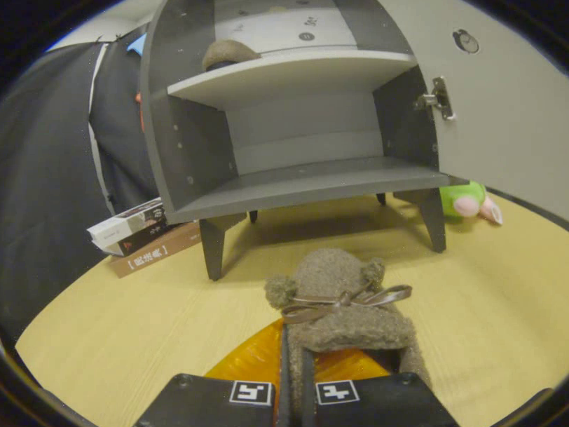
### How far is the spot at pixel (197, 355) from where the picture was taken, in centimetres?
17 cm.

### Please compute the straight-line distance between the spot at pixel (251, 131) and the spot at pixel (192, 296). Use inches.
16 in.

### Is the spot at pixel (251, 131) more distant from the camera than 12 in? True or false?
True.

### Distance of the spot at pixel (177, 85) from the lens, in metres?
0.24 m.

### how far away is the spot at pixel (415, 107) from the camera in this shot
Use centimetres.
26 cm.

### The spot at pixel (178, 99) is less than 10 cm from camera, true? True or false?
False.

